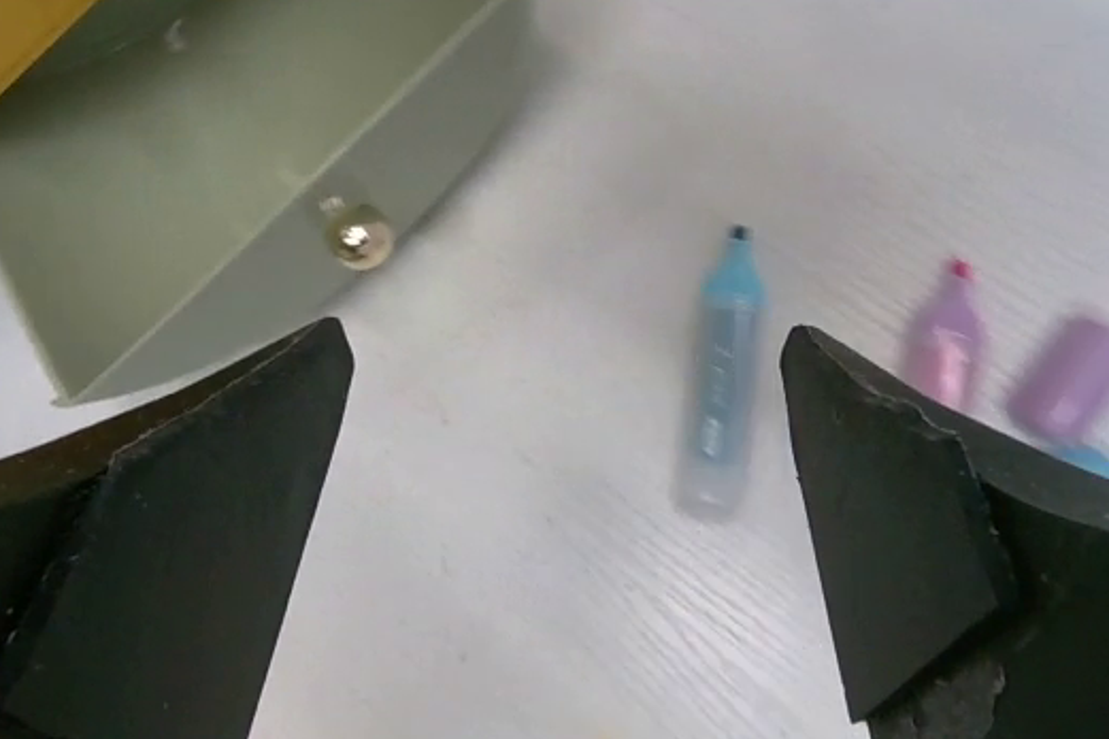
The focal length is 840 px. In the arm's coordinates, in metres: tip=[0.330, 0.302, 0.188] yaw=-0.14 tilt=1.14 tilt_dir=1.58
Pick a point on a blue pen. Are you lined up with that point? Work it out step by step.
Blue pen: at (720, 369)
Spot straight below the gripper: (717, 395)
Error right in the image ≈ 0.001 m
Error up in the image ≈ 0.009 m
Image right, in the arm's axes = (cos(yaw), sin(yaw)) = (cos(-0.14), sin(-0.14)) = (0.990, -0.140)
Image up, in the arm's axes = (-sin(yaw), cos(yaw)) = (0.140, 0.990)
Move = error right × image right + error up × image up = 0.001 × (0.990, -0.140) + 0.009 × (0.140, 0.990) = (0.002, 0.009) m
Goal = tip + move = (0.330, 0.302) + (0.002, 0.009) = (0.332, 0.311) m
Distance to move = √(0.002² + 0.009²) = 0.009 m
Lined up (within 0.02 m)? 0.009 < 0.02, so yes
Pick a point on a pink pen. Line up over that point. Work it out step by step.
Pink pen: at (944, 333)
Spot straight below the gripper: (717, 395)
Error right in the image ≈ 0.076 m
Error up in the image ≈ 0.020 m
Image right, in the arm's axes = (cos(yaw), sin(yaw)) = (cos(-0.14), sin(-0.14)) = (0.990, -0.140)
Image up, in the arm's axes = (-sin(yaw), cos(yaw)) = (0.140, 0.990)
Move = error right × image right + error up × image up = 0.076 × (0.990, -0.140) + 0.020 × (0.140, 0.990) = (0.078, 0.009) m
Goal = tip + move = (0.330, 0.302) + (0.078, 0.009) = (0.408, 0.311) m
Distance to move = √(0.078² + 0.009²) = 0.079 m
Lined up to begin with (within 0.02 m)? 0.079 ≥ 0.02, so no
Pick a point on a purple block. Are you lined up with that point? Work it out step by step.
Purple block: at (1078, 375)
Spot straight below the gripper: (717, 395)
Error right in the image ≈ 0.115 m
Error up in the image ≈ 0.004 m
Image right, in the arm's axes = (cos(yaw), sin(yaw)) = (cos(-0.14), sin(-0.14)) = (0.990, -0.140)
Image up, in the arm's axes = (-sin(yaw), cos(yaw)) = (0.140, 0.990)
Move = error right × image right + error up × image up = 0.115 × (0.990, -0.140) + 0.004 × (0.140, 0.990) = (0.114, -0.012) m
Goal = tip + move = (0.330, 0.302) + (0.114, -0.012) = (0.444, 0.290) m
Distance to move = √(0.114² + (-0.012)²) = 0.115 m
Lined up (within 0.02 m)? 0.115 ≥ 0.02, so no
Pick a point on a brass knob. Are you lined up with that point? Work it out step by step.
Brass knob: at (358, 239)
Spot straight below the gripper: (717, 395)
Error right in the image ≈ -0.118 m
Error up in the image ≈ 0.053 m
Image right, in the arm's axes = (cos(yaw), sin(yaw)) = (cos(-0.14), sin(-0.14)) = (0.990, -0.140)
Image up, in the arm's axes = (-sin(yaw), cos(yaw)) = (0.140, 0.990)
Move = error right × image right + error up × image up = -0.118 × (0.990, -0.140) + 0.053 × (0.140, 0.990) = (-0.109, 0.069) m
Goal = tip + move = (0.330, 0.302) + (-0.109, 0.069) = (0.221, 0.371) m
Distance to move = √((-0.109)² + 0.069²) = 0.129 m
Lined up (within 0.02 m)? 0.129 ≥ 0.02, so no
